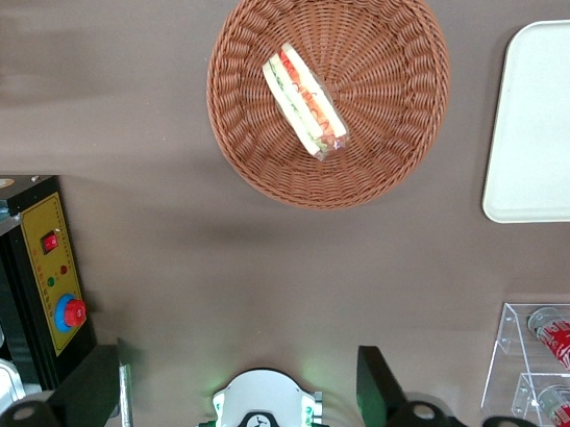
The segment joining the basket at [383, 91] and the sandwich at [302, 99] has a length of 13.1 cm.
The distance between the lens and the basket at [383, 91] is 53.3 cm.
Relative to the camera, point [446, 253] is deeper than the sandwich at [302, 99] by 16.5 cm.
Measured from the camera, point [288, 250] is 63.5 cm away.
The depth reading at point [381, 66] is 52.0 cm.
